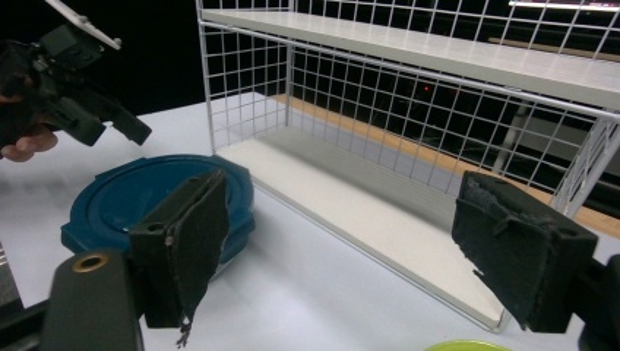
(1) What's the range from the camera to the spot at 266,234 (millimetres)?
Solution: It's about 343 mm away.
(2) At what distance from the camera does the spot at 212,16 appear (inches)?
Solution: I'd say 14.2 in.
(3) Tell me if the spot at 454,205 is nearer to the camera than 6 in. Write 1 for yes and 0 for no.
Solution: 0
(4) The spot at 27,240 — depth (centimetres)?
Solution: The depth is 30.7 cm.
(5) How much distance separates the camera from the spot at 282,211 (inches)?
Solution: About 14.9 in.
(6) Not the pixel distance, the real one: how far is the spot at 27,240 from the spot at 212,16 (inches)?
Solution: Estimated: 11.8 in.
